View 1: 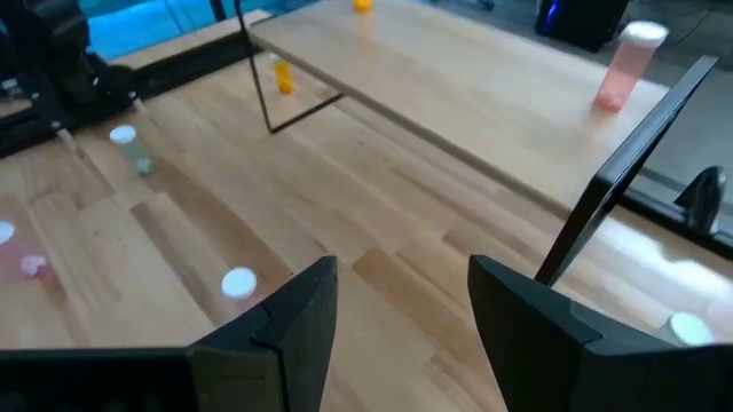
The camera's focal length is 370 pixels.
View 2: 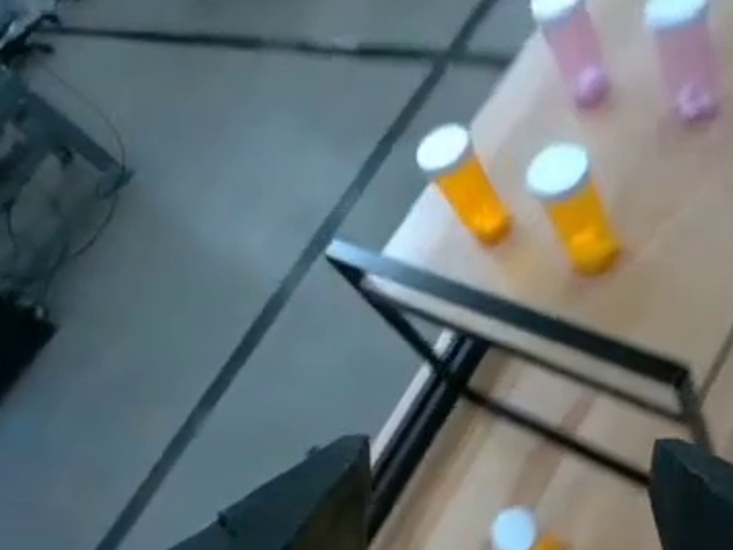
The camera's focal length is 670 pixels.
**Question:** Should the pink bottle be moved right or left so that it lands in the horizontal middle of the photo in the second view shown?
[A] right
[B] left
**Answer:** B

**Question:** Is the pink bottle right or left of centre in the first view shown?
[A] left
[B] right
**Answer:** B

